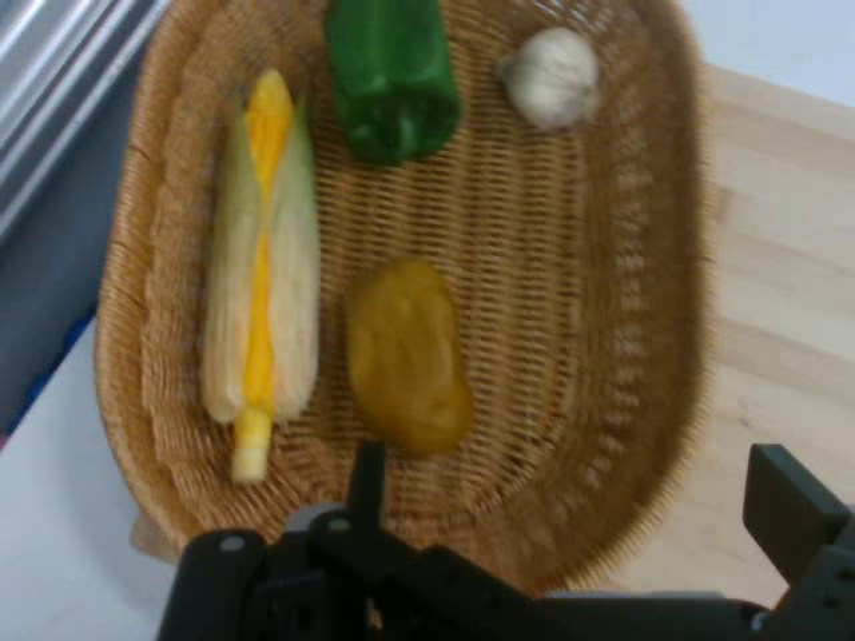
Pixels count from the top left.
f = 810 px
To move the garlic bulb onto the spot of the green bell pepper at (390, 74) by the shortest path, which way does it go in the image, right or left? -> Left.
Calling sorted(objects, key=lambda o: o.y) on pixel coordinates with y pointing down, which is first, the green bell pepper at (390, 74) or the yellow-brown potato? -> The green bell pepper.
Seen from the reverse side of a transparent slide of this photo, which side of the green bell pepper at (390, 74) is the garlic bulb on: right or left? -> Left.
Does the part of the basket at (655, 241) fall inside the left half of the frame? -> No.
